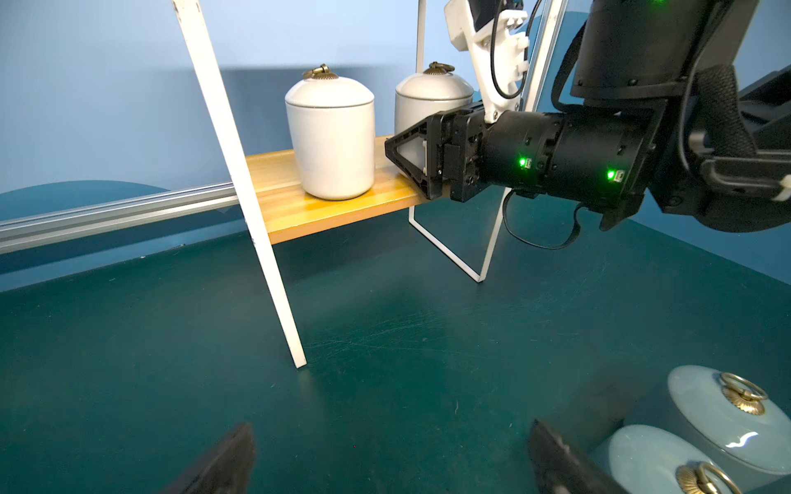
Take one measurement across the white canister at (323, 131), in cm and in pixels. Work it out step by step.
Actual size: about 7.0 cm
Edge pixels: (290, 133), (374, 130)
Size in pixels = sqrt((374 - 290)^2 + (133 - 130)^2) = 84 px
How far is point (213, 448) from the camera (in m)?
0.231
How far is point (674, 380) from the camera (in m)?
0.219
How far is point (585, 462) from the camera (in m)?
0.074
